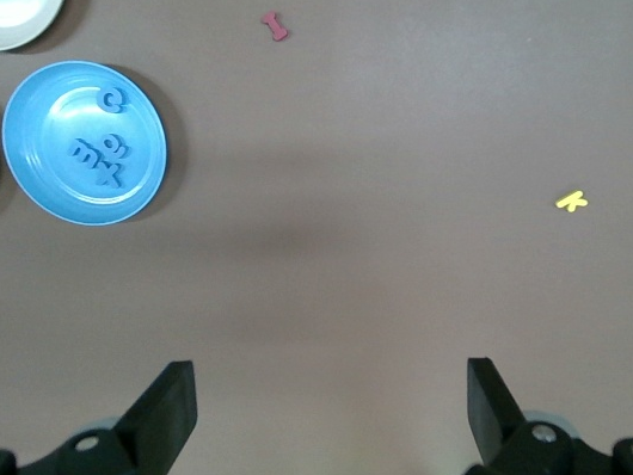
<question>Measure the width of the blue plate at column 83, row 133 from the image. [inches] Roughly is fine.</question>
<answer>Best guess: 8 inches.</answer>
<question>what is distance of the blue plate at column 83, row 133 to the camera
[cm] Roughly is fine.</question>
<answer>56 centimeters or so.</answer>
